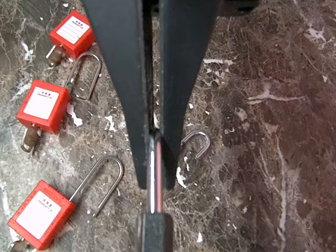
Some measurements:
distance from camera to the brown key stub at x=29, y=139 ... 26.2 cm
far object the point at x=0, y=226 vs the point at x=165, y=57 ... the point at x=0, y=226
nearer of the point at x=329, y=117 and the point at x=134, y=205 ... the point at x=134, y=205
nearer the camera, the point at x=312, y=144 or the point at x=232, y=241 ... the point at x=232, y=241
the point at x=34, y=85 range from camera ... 27.3 cm
